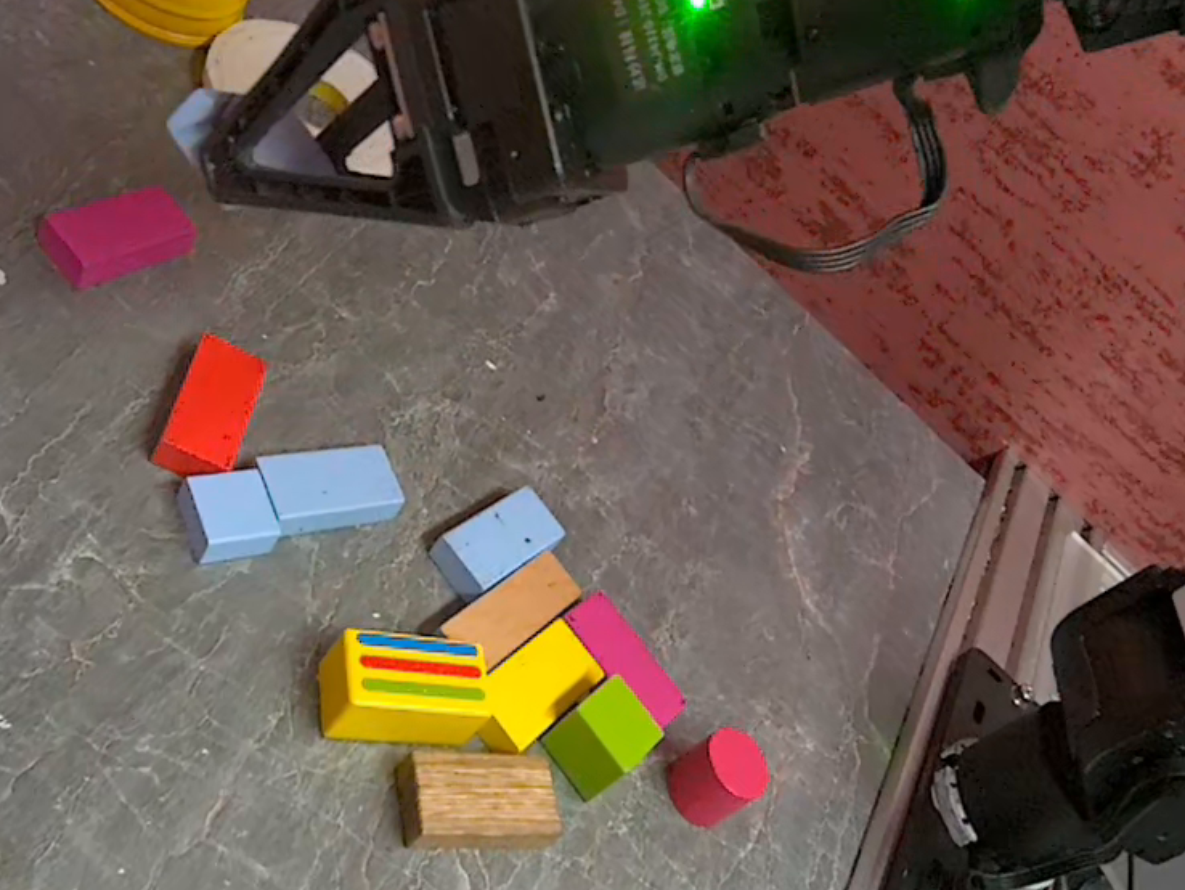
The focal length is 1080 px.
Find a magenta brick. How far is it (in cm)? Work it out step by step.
Position in the image: (116, 235)
Endpoints: (49, 256), (188, 218)
Apparent span = √((188 - 49)² + (256 - 218)²) = 144 px
Actual span ≈ 6.3 cm
Depth = focal length × actual span / apparent span = 1080 × 6.3 / 144 = 47.2 cm
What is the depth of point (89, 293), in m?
0.459
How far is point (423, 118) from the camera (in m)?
0.260
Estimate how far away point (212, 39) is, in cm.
58.4
